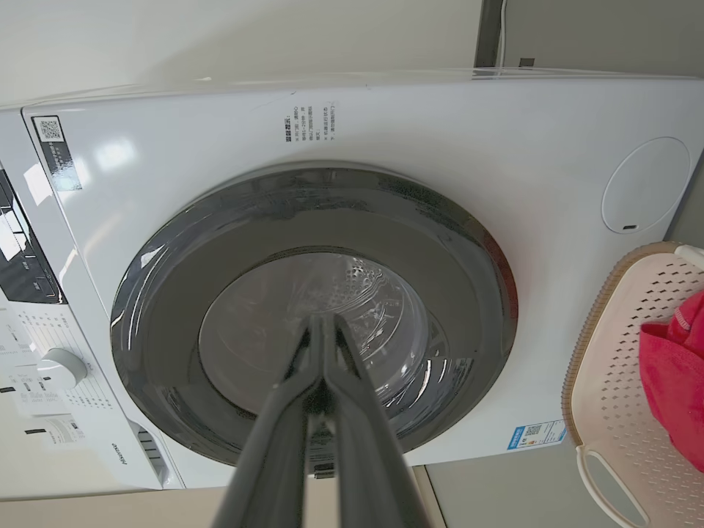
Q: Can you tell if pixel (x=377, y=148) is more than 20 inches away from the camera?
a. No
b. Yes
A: a
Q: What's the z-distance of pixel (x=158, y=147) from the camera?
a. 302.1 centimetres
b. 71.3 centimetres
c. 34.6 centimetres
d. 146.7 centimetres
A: c
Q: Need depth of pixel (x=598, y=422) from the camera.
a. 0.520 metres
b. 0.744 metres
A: a
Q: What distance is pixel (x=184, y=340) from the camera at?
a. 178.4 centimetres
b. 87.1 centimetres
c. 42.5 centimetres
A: c
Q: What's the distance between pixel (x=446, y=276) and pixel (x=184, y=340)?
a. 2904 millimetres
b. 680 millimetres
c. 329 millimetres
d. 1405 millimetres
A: c
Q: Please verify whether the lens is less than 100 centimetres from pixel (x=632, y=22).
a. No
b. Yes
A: b
